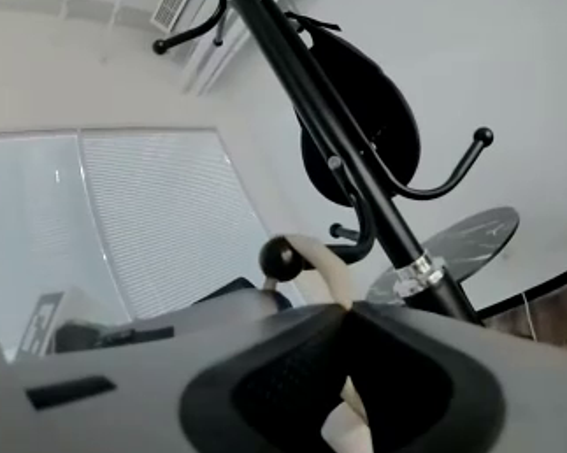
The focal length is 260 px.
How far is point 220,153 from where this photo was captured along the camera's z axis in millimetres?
2217

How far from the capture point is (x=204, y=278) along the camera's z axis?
68.89 inches

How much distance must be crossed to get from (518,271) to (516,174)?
57.6 cm

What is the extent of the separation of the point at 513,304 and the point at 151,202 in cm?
235.1

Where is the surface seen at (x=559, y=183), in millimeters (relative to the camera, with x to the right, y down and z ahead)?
(1408, -154, 904)

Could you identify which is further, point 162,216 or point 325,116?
point 162,216

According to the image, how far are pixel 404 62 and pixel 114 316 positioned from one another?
7.193 ft

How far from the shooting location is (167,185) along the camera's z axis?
1.838 meters

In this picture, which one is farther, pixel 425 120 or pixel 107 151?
pixel 107 151

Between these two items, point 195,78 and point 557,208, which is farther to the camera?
point 195,78

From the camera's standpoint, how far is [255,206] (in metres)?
2.232

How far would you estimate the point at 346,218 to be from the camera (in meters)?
1.886

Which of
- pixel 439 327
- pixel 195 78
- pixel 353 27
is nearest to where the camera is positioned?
pixel 439 327

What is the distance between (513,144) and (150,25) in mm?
3190

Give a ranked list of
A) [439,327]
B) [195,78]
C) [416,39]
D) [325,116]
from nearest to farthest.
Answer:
1. [439,327]
2. [325,116]
3. [416,39]
4. [195,78]

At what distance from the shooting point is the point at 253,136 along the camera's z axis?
2.346m

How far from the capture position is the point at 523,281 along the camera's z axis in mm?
1164

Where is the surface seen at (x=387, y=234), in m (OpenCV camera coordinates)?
(0.087, 0.009, 0.215)

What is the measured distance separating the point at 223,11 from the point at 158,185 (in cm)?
170.4

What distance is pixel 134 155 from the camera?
5.762 feet

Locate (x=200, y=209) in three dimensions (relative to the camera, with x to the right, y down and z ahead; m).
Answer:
(-0.591, -0.108, 1.925)

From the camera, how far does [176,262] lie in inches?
66.06

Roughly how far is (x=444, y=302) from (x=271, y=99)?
2.253 metres
